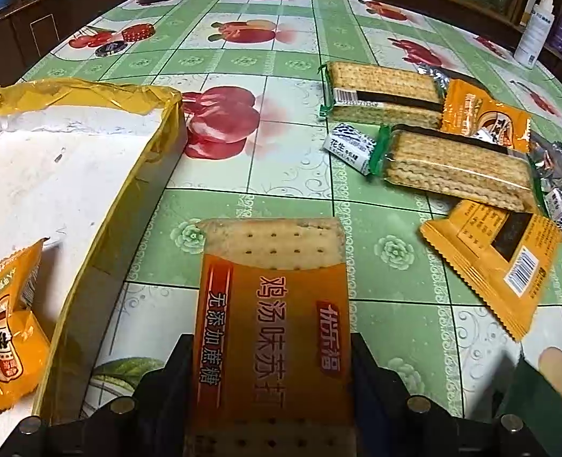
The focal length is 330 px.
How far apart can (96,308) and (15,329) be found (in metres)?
0.038

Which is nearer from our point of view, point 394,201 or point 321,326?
point 321,326

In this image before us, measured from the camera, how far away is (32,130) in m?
0.193

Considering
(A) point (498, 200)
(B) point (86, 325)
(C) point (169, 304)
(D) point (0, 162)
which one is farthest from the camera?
(D) point (0, 162)

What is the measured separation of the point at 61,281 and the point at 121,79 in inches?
7.87

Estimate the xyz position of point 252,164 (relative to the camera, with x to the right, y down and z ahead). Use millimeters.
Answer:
(-16, -37, 190)

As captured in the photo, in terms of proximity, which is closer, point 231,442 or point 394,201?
point 231,442

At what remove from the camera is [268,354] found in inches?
3.83

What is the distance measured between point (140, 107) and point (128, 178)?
0.082 m

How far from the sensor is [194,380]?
9.2 centimetres

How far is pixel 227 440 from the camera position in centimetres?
8.1

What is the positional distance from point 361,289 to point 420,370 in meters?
0.046

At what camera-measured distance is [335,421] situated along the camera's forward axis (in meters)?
0.086

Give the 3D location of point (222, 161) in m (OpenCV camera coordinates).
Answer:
(-0.034, -0.040, 0.190)

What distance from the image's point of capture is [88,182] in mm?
171

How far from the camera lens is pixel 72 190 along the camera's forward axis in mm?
167

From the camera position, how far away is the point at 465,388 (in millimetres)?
121

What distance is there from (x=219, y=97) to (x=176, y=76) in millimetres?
55

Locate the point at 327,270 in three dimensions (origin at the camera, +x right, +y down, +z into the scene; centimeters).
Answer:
(1.7, 1.5, 11.9)

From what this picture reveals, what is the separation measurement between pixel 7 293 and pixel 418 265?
0.195 metres

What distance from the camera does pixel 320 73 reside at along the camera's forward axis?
10.53 inches

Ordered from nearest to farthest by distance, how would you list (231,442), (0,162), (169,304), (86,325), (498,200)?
(231,442)
(86,325)
(169,304)
(498,200)
(0,162)

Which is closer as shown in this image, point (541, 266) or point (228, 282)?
point (228, 282)
